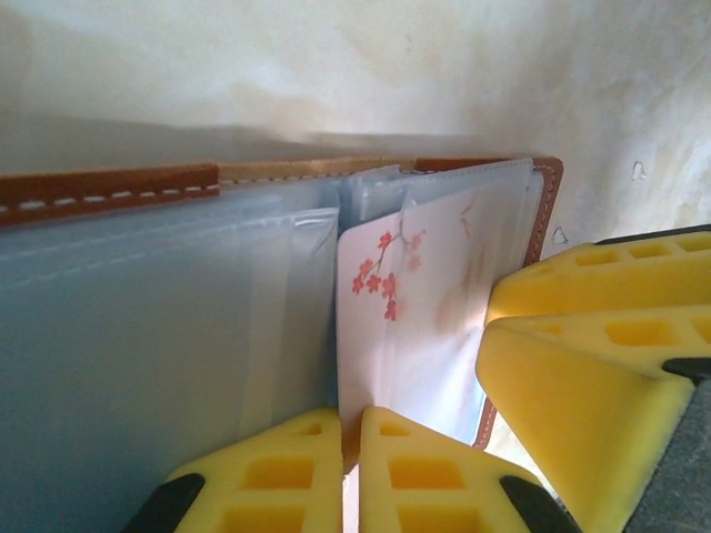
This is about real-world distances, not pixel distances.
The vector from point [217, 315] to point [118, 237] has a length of 1.7 centimeters.
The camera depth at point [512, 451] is 19.2 centimeters.
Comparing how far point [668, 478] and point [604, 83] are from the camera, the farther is point [604, 83].
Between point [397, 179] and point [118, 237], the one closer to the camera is point [118, 237].
